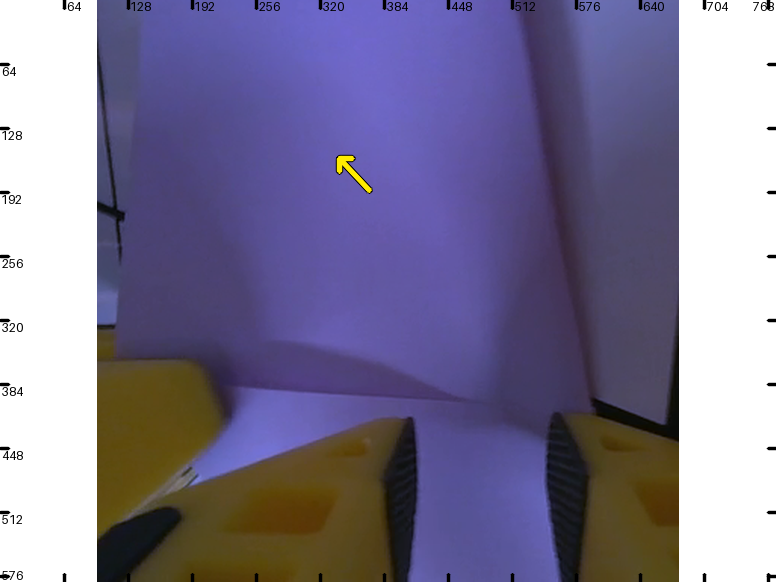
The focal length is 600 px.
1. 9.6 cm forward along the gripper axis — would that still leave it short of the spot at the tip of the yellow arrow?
No
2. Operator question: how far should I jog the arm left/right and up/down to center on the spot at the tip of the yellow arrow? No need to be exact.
3 cm to the left; 3 cm up
